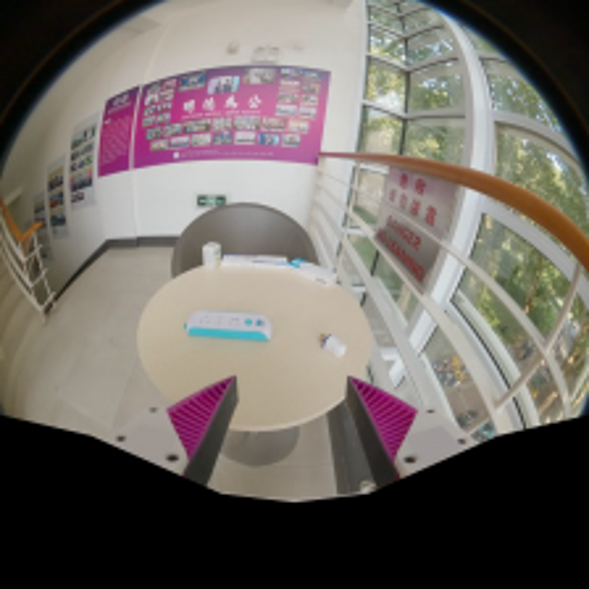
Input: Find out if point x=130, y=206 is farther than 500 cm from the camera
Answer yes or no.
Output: no
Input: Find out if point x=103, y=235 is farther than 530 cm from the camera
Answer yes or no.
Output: no
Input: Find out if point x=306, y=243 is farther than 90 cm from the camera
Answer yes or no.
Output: yes
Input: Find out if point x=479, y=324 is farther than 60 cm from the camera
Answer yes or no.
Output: yes
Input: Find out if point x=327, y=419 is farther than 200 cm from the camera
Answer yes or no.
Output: no
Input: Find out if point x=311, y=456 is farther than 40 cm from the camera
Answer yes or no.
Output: yes
